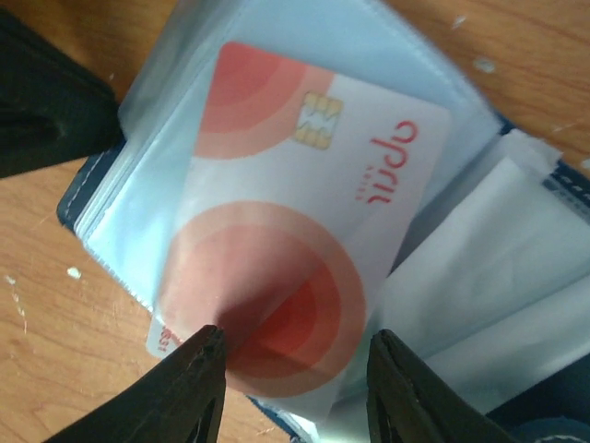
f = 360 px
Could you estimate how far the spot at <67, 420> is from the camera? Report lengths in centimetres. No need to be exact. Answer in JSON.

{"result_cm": 13}

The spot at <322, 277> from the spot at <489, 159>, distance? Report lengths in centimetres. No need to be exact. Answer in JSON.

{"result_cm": 5}

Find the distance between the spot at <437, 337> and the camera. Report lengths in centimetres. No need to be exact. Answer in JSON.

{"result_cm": 9}

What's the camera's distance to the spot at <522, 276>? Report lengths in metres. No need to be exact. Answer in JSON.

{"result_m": 0.08}

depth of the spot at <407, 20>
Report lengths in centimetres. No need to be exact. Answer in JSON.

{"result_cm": 9}

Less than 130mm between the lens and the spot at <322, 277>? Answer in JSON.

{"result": true}

